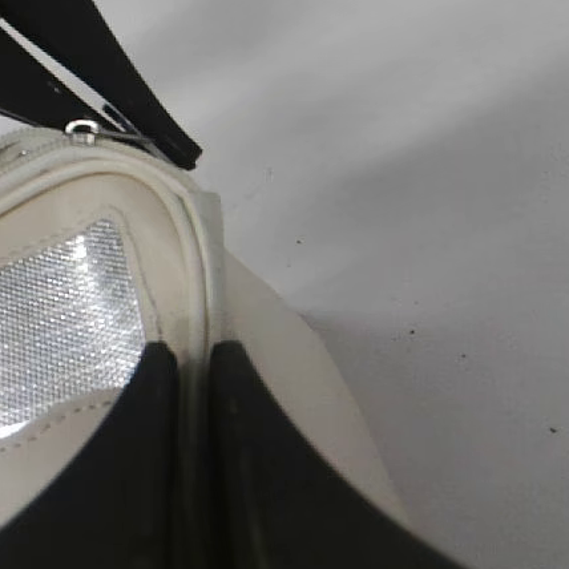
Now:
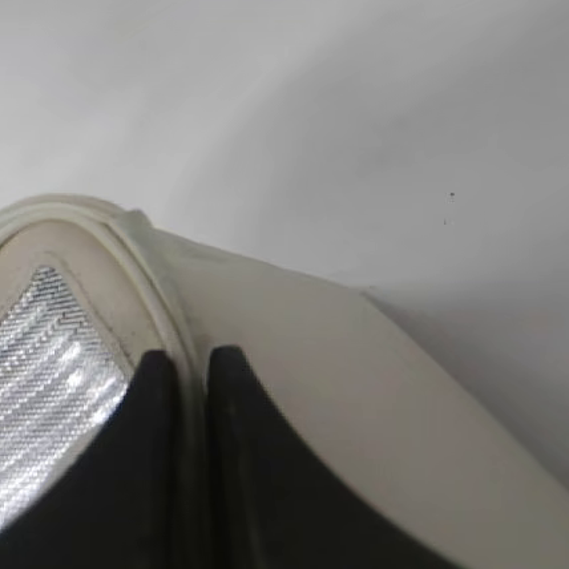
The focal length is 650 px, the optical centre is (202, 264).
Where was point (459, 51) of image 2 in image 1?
[373, 134]
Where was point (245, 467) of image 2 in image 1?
on the gripper
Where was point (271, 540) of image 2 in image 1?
on the gripper
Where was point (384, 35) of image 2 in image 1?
[314, 101]
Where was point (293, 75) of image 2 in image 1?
[224, 113]
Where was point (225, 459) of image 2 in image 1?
on the gripper
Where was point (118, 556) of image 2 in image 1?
on the gripper
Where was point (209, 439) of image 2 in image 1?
on the gripper
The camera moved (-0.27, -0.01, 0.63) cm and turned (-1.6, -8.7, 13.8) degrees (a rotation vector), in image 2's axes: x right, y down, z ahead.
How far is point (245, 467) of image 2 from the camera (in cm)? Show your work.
Same point in image 1: it moves with the camera, so can't triangulate
Depth ≈ 7.9 cm
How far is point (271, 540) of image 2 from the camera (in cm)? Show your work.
Same point in image 1: it moves with the camera, so can't triangulate
Depth ≈ 6.4 cm
